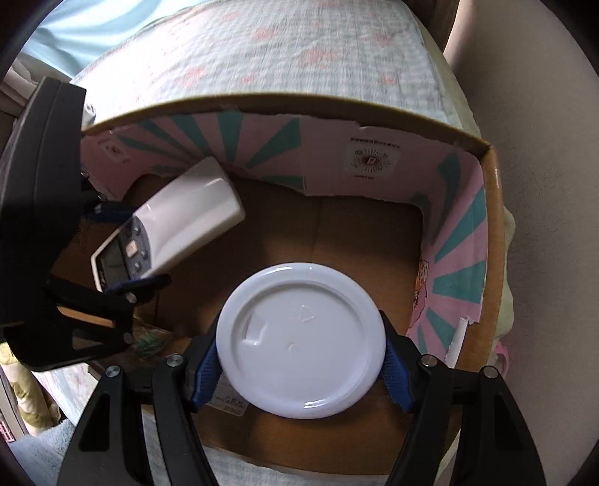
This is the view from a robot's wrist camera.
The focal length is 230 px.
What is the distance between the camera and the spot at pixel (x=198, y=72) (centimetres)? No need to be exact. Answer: 22
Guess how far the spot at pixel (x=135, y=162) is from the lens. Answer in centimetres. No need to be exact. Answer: 17
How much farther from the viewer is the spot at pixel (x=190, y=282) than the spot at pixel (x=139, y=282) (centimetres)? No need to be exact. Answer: 5
